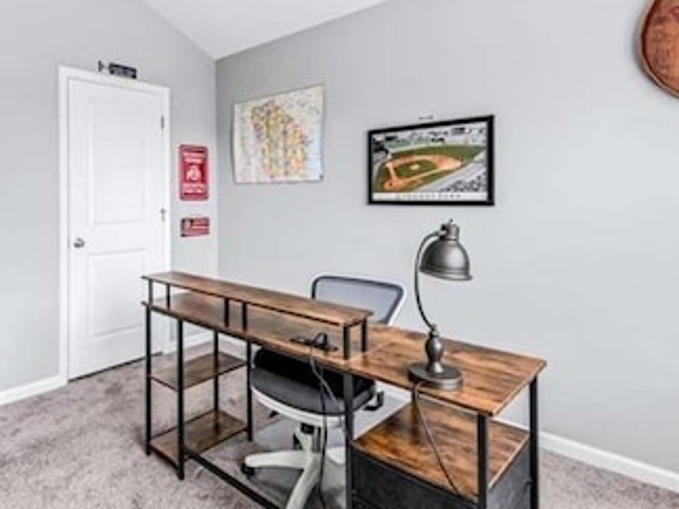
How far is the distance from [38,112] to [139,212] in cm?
98

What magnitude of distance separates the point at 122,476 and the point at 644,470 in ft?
7.26

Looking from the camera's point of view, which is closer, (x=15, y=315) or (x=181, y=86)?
(x=15, y=315)

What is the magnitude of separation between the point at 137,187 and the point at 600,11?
2790 mm

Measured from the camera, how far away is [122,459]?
85.6 inches

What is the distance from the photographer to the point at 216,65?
367 centimetres

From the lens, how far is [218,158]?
378cm

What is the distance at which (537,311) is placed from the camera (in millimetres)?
2608

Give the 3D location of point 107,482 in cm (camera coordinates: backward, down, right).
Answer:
(-201, 97, -101)

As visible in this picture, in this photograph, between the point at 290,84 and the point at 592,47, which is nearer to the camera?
the point at 592,47

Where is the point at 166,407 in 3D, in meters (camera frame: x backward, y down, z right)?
(-2.70, 0.86, -1.02)

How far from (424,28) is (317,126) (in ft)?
2.86

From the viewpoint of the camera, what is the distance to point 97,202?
2938 millimetres

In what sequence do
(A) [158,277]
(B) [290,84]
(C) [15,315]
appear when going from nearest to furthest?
(A) [158,277] < (C) [15,315] < (B) [290,84]

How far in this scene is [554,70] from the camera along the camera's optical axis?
241cm

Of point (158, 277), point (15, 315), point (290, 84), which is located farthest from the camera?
point (290, 84)

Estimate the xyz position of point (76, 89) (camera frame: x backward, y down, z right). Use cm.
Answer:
(-270, -107, -171)

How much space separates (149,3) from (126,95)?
70 centimetres

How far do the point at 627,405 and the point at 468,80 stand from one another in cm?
163

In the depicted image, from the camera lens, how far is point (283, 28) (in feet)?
10.3

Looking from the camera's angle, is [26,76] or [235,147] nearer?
[26,76]

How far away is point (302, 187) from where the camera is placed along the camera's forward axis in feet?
10.9

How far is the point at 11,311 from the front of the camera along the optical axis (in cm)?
253
